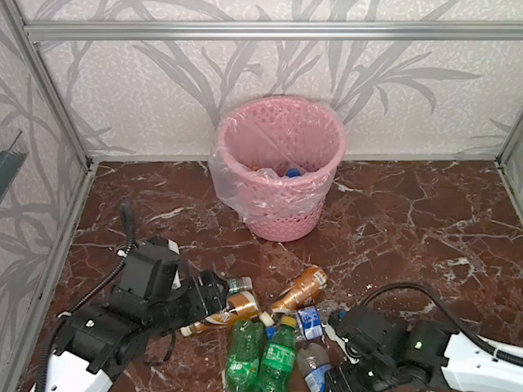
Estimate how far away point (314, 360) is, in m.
0.851
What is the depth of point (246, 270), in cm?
101.7
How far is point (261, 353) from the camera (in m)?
0.843
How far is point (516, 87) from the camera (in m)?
1.118
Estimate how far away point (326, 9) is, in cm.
96.5
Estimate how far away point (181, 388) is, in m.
0.847
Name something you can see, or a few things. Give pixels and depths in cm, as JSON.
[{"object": "green Sprite bottle yellow cap", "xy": [279, 354], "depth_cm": 82.4}, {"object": "horizontal aluminium frame bar", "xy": [32, 31], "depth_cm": 96.3}, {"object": "Nescafe brown bottle", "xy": [306, 288], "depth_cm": 92.7}]
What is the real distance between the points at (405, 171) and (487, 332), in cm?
47.5
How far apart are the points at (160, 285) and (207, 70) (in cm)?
65.9
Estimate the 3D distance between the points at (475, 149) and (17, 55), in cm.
120.2
